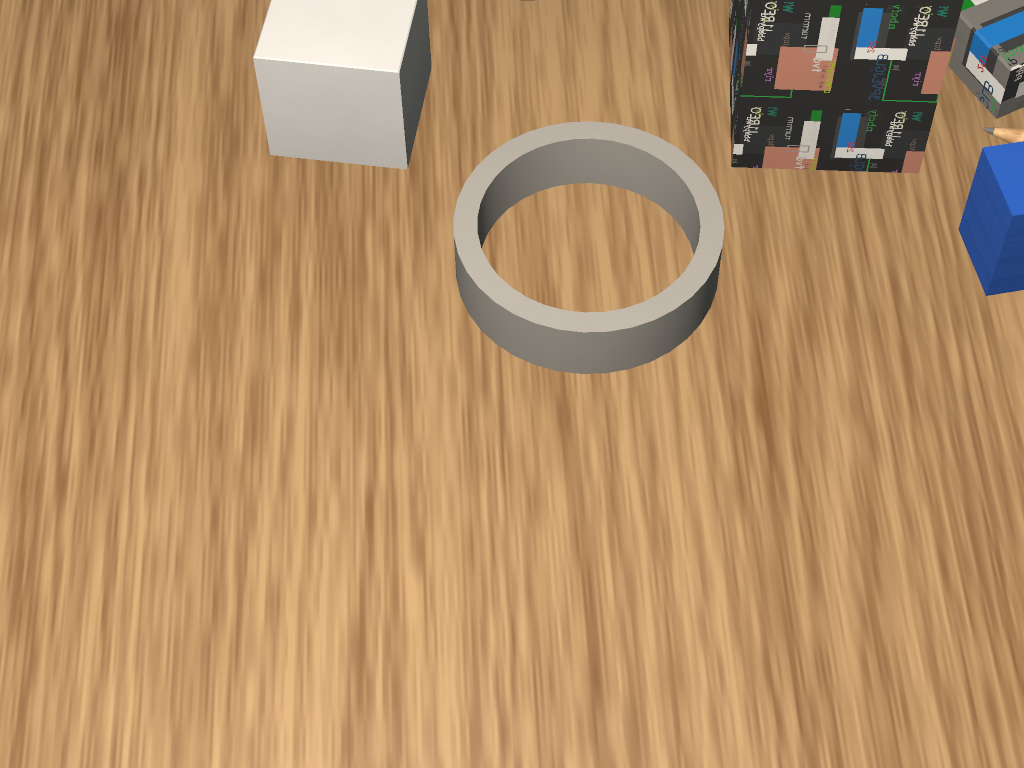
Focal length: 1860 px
Depth estimate for the cube at pixel (344, 79), please.
a. 64.6 cm
b. 25.0 cm
c. 40.1 cm
d. 15.5 cm
Answer:
a
How far is the point at (996, 206) from where the picture was taken?
a. 62.2 cm
b. 120.8 cm
Answer:
a
How far from the camera would you say the point at (890, 124) is?
a. 309.0 cm
b. 30.2 cm
c. 65.6 cm
d. 142.3 cm
Answer:
c
Estimate how far from the lens the point at (767, 107) is.
a. 65.2 cm
b. 135.3 cm
Answer:
a
From the camera, how far is the point at (503, 670)?
a. 56.8 cm
b. 28.7 cm
c. 112.4 cm
Answer:
a
